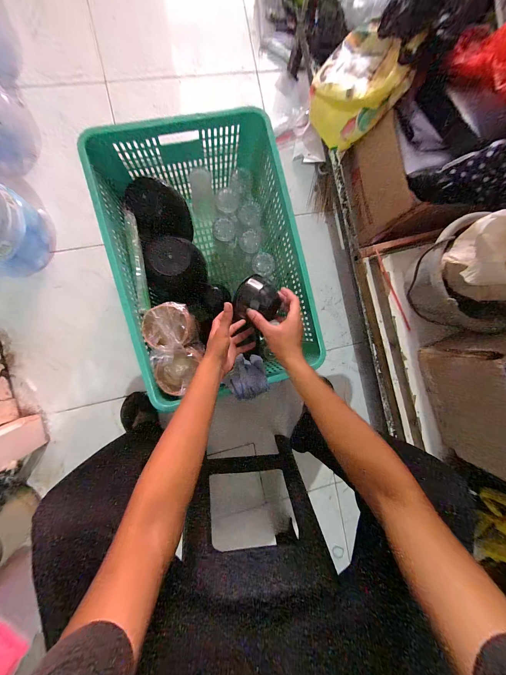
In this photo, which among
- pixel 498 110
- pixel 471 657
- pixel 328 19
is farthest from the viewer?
pixel 328 19

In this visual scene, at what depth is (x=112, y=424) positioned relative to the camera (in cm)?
79.9

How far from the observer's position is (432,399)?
0.678 m

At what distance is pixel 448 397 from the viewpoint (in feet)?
2.056

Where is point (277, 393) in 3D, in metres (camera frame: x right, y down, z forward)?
(0.091, 0.210, 0.893)

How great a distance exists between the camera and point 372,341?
2.437 ft

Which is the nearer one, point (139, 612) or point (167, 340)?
point (139, 612)

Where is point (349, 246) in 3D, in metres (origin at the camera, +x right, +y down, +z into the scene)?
(0.294, -0.279, 0.730)

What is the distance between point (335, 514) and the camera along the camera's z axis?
893mm

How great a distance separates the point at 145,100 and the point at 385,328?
3.455ft

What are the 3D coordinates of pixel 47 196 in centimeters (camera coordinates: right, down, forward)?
(-63.2, -43.4, 73.7)

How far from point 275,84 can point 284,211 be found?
0.642 m

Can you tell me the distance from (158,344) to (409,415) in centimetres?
72.0

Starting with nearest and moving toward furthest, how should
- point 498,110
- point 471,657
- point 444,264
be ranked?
point 471,657 < point 444,264 < point 498,110

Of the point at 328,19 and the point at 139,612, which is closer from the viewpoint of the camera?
the point at 139,612

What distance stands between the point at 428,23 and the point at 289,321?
27.08 inches

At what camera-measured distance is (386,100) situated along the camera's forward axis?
0.580 m

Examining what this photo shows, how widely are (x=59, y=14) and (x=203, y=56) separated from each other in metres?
0.436

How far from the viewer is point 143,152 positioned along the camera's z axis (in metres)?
0.559

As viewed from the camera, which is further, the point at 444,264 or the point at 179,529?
the point at 444,264

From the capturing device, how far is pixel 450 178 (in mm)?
552

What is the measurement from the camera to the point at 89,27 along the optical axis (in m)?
0.739

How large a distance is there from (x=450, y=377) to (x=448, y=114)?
63.5cm
